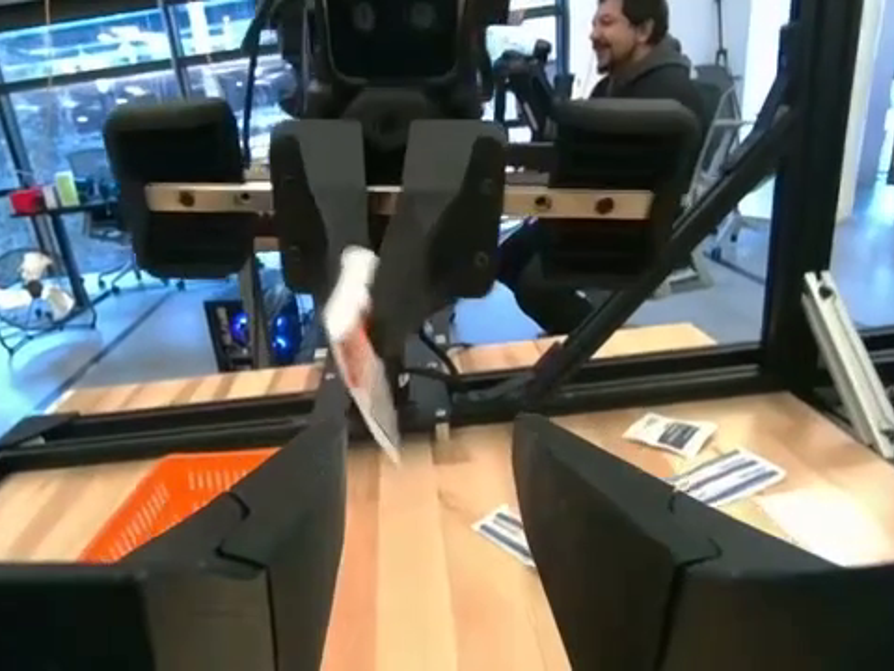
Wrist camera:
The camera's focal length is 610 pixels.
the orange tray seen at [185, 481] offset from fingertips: 15.7 centimeters to the left; 20.0 centimeters down; 29.5 centimeters forward.
